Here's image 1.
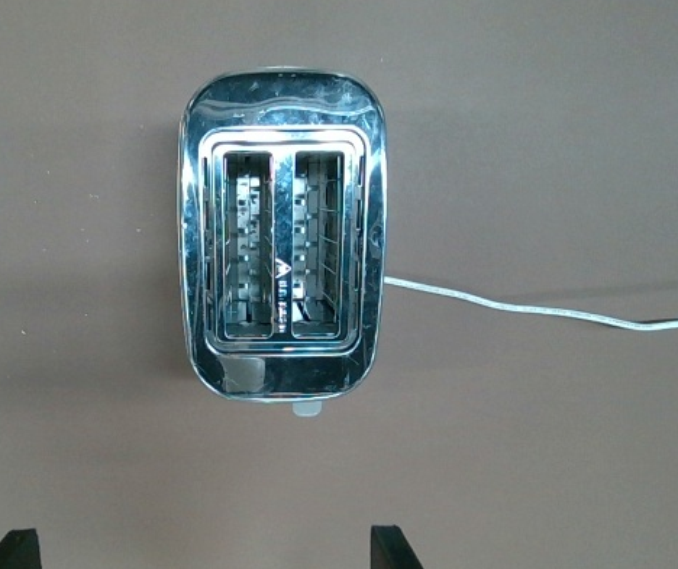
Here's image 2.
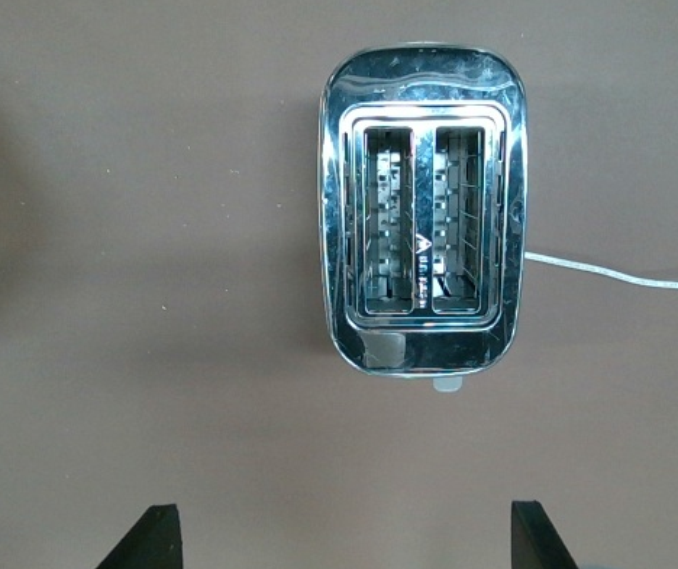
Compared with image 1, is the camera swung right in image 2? no
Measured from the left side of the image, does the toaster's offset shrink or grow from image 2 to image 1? shrink
